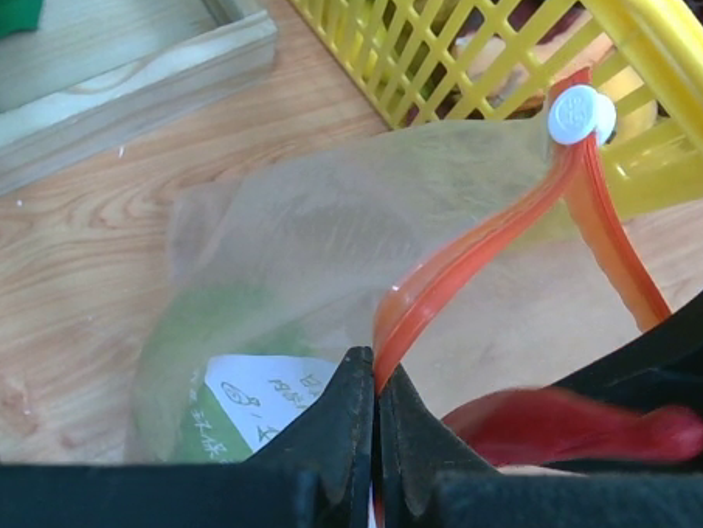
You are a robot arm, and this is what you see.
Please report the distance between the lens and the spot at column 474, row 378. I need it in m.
0.40 metres
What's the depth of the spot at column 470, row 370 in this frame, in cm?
40 centimetres
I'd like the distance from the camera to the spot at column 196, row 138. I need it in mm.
394 millimetres
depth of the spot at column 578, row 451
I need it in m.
0.16 metres
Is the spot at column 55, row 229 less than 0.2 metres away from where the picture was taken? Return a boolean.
False
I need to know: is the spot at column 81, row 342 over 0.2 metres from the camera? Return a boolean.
True
